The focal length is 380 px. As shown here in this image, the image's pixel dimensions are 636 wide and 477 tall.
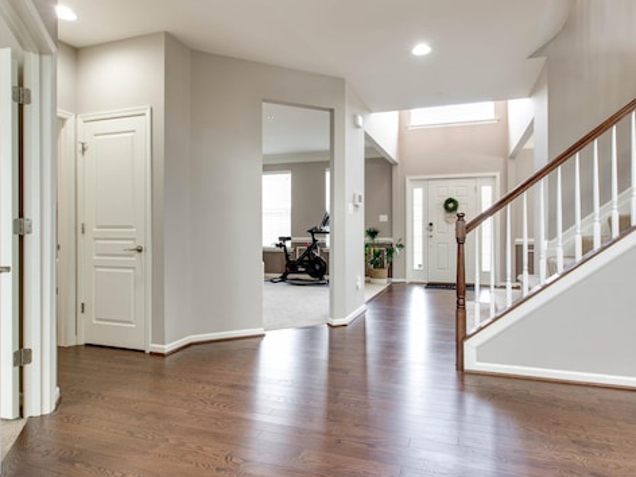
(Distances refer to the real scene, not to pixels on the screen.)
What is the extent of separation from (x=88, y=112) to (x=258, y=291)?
2156mm

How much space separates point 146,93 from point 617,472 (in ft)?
12.4

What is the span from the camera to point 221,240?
11.7 feet

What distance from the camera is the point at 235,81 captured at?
3533 millimetres

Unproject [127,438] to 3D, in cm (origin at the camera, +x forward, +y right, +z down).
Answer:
(194, -92, 97)

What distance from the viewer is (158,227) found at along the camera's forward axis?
3.15 meters

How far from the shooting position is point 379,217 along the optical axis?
7.55 metres

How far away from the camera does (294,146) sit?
7.29 meters

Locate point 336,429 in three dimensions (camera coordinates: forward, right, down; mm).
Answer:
(1963, 99, 973)

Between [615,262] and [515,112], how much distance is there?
4052mm

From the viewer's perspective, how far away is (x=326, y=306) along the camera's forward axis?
16.7 feet

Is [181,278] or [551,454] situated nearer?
[551,454]

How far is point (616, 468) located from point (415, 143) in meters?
6.30

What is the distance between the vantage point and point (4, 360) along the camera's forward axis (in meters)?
2.14

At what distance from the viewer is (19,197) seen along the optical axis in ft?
6.98

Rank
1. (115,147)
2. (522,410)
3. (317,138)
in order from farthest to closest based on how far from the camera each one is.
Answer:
(317,138)
(115,147)
(522,410)

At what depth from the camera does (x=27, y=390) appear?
2206mm

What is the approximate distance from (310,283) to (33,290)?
5.12 meters

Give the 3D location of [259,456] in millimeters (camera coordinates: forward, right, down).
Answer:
(1751, -257, 976)

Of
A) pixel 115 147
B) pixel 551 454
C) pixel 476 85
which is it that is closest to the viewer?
pixel 551 454

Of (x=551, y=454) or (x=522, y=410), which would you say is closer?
(x=551, y=454)

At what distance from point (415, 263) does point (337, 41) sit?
4928 millimetres

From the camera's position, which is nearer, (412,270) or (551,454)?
(551,454)
